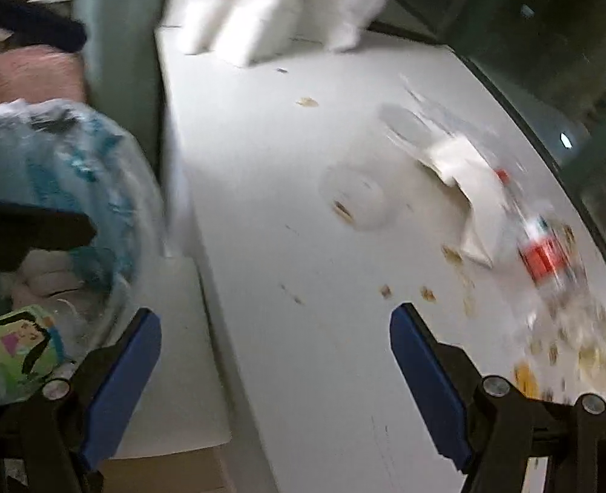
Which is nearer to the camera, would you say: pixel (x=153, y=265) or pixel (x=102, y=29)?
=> Pixel (x=153, y=265).
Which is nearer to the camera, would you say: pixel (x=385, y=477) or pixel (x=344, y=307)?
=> Pixel (x=385, y=477).
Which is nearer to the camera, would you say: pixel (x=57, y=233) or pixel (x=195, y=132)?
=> Pixel (x=57, y=233).
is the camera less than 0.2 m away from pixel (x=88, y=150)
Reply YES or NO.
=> NO.
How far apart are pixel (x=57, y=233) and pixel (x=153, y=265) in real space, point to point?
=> 0.126 m.
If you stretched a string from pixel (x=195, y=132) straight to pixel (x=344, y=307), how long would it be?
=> 0.260 m.
